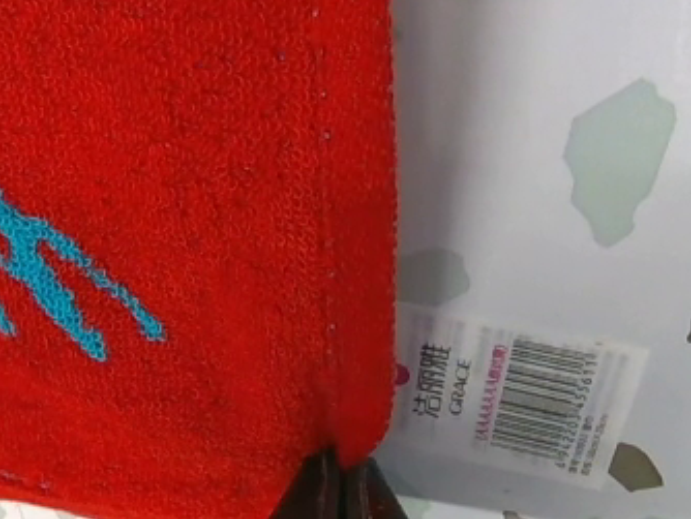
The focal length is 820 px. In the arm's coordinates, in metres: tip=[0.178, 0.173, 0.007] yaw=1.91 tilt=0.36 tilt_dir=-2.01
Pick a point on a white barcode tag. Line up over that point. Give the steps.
White barcode tag: pixel (522, 402)
Going straight down, the gripper lands at: (344, 474)
Gap right in the image ≈ 0.029 m
Gap up in the image ≈ 0.020 m
Image right, in the arm's axes = (cos(yaw), sin(yaw)) = (cos(1.91), sin(1.91)) = (-0.333, 0.943)
Image up, in the arm's axes = (-sin(yaw), cos(yaw)) = (-0.943, -0.333)
Move = gap right * image right + gap up * image up = 0.029 * (-0.333, 0.943) + 0.020 * (-0.943, -0.333) = (-0.029, 0.021) m
Target = tip + move = (0.178, 0.173) + (-0.029, 0.021) = (0.149, 0.194) m
Length of the move = sqrt((-0.029)^2 + 0.021^2) = 0.036 m
Lined up to begin with (within 0.02 m)? 0.036 >= 0.02, so no
